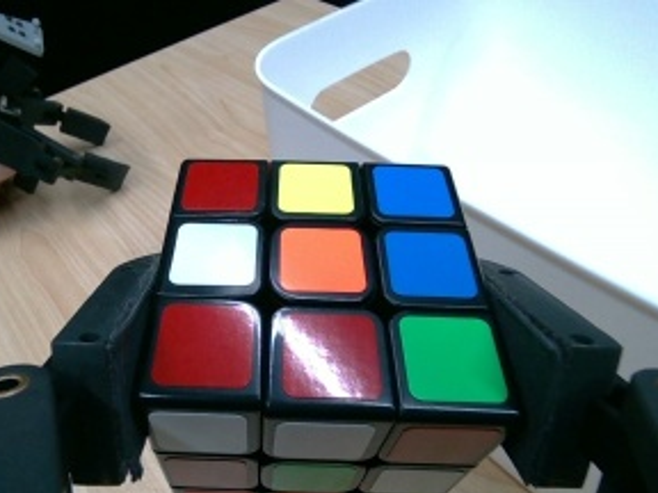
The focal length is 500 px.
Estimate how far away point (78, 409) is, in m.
0.07
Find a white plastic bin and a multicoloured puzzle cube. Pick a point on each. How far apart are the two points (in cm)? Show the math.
White plastic bin: at (579, 101), depth ≈ 28.2 cm
Multicoloured puzzle cube: at (327, 400), depth ≈ 7.5 cm
Offset in the image plane ≈ 20.5 cm
Depth offset = 28.2 - 7.5 = 20.7 cm
Total distance = √(offset in the image plane² + depth offset²) = √(20.5² + 20.7²) = 29.1 cm
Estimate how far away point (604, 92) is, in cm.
26.9
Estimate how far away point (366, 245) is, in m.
0.09
